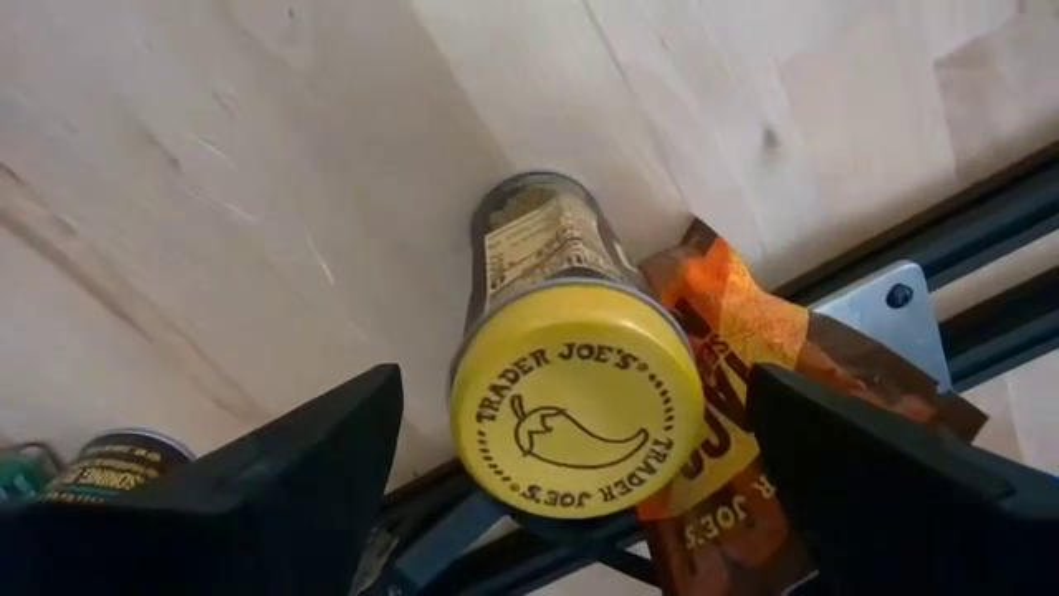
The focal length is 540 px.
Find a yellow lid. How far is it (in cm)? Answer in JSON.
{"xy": [575, 406], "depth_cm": 10.1}
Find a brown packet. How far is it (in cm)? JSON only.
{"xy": [730, 552], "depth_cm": 13.1}
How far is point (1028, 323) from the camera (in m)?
0.211
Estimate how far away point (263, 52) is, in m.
0.166
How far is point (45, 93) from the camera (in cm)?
16.7
